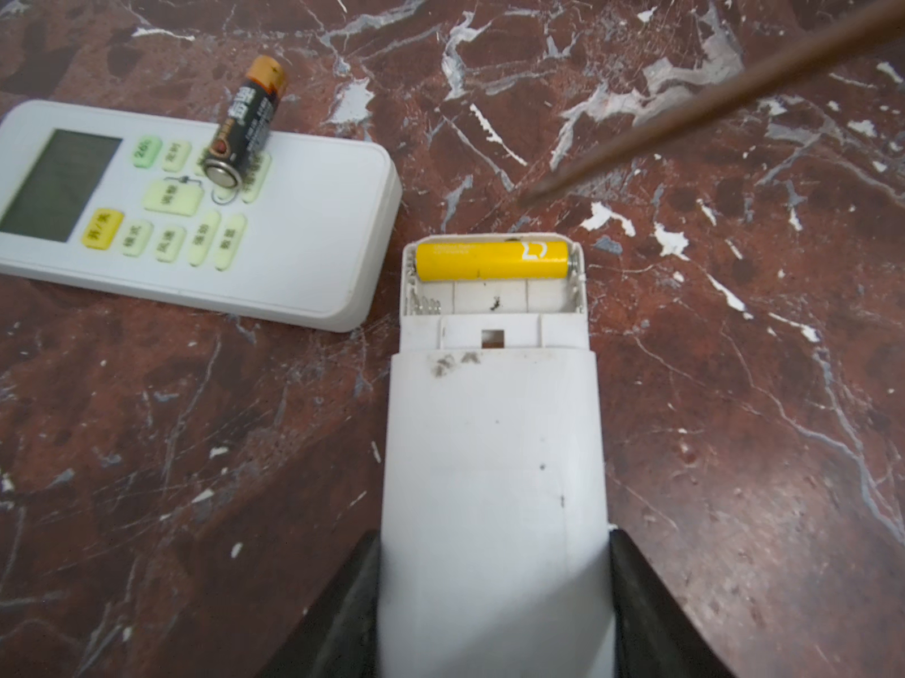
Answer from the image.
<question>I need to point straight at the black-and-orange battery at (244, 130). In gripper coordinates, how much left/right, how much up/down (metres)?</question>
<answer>left by 0.071 metres; up by 0.088 metres</answer>
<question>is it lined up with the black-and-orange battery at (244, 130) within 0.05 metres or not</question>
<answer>nope</answer>
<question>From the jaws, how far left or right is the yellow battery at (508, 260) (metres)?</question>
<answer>right by 0.003 metres</answer>
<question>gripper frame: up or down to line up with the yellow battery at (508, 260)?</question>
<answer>up</answer>
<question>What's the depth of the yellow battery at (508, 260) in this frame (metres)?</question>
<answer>0.104 metres</answer>
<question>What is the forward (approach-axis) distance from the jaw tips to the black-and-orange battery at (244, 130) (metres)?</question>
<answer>0.061 metres</answer>
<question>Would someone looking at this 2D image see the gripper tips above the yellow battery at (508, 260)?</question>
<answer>nope</answer>
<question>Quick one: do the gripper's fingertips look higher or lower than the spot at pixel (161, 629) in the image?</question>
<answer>higher</answer>
